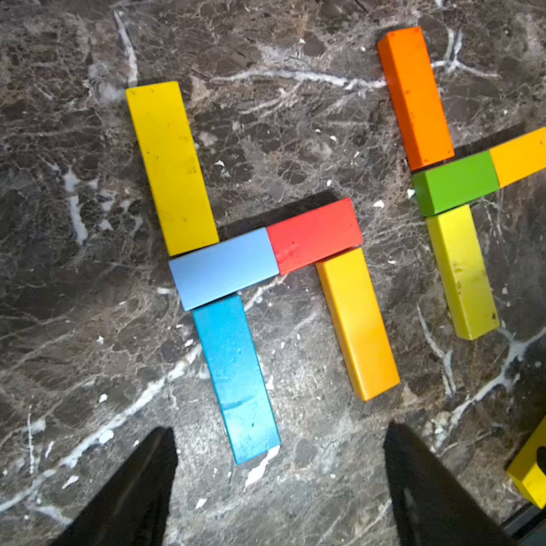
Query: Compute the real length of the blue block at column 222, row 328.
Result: 3.5 inches
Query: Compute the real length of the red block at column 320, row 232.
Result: 2.3 inches
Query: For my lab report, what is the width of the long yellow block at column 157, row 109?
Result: 1.1 inches
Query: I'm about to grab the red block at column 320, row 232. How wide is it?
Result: 1.1 inches
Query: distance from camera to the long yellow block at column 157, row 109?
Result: 7.4 inches
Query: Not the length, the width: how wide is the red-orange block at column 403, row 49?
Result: 1.3 inches
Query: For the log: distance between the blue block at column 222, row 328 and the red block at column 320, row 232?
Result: 3.2 inches
